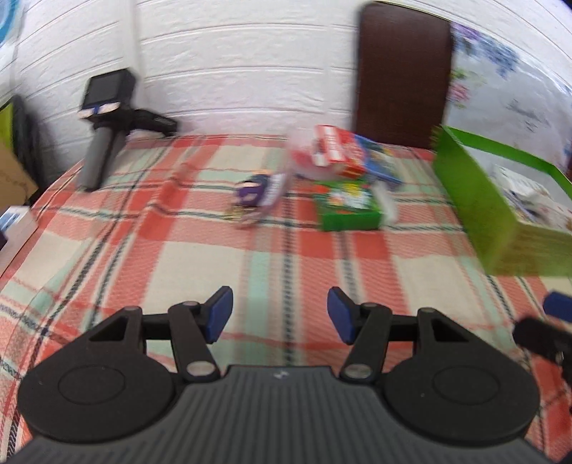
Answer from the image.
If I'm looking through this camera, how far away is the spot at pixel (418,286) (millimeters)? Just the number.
190
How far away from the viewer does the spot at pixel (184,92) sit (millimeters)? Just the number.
396
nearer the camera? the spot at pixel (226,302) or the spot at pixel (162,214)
spot at pixel (226,302)
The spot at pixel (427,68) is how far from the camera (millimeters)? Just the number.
321
